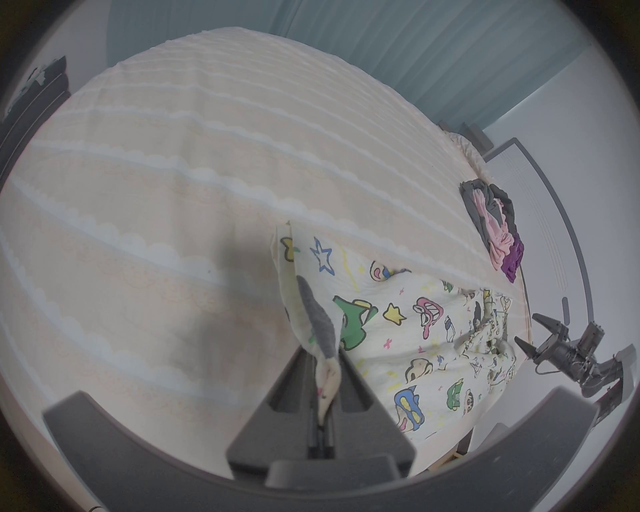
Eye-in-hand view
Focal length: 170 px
### Has pixel [263, 272] got more than 80 mm of space between it and the camera?
a) No
b) Yes
b

### What is the depth value of pixel [258, 347]?
a) 104 mm
b) 69 mm
a

### Compare the depth of pixel [387, 129] and pixel [427, 122]. Which is farther?
a) pixel [387, 129]
b) pixel [427, 122]
b

### how much farther is pixel [371, 213] compared to pixel [311, 211]
a) 16 mm
b) 51 mm
c) 35 mm
d) 24 mm
c

